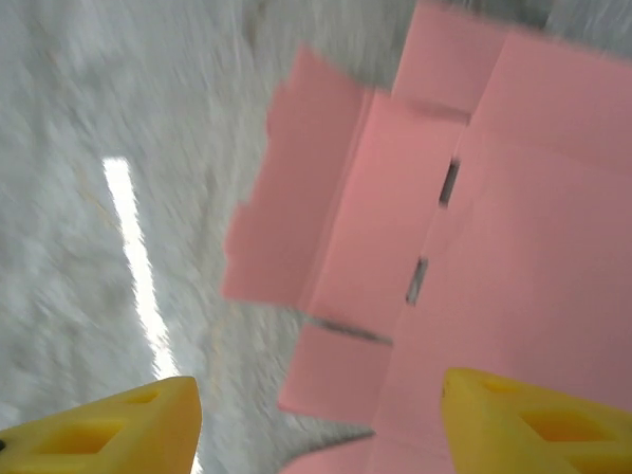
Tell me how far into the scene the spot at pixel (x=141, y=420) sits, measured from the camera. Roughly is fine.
Approximately 0.07 m.
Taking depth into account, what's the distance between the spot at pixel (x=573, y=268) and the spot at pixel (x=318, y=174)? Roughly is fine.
Approximately 0.12 m.
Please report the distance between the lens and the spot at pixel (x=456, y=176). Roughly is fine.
Approximately 0.19 m.
